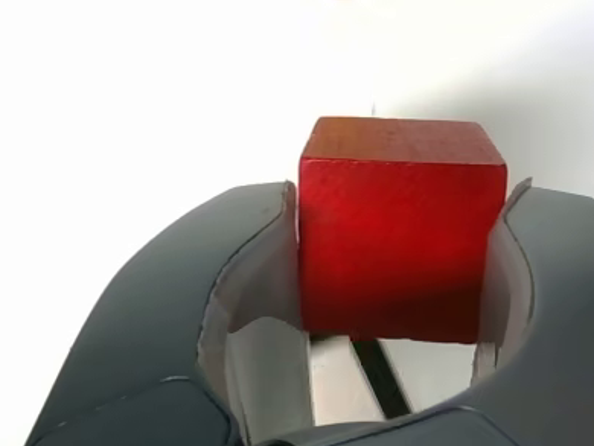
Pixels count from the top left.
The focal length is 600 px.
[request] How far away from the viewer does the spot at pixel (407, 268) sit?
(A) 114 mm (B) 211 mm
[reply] (A) 114 mm
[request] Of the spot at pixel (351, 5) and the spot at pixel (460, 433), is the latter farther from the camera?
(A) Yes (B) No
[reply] (B) No
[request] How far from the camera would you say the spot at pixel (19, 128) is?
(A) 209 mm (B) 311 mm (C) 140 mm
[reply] (B) 311 mm
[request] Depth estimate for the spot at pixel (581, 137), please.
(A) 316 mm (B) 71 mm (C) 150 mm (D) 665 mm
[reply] (A) 316 mm
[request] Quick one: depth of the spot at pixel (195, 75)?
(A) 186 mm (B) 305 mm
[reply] (B) 305 mm
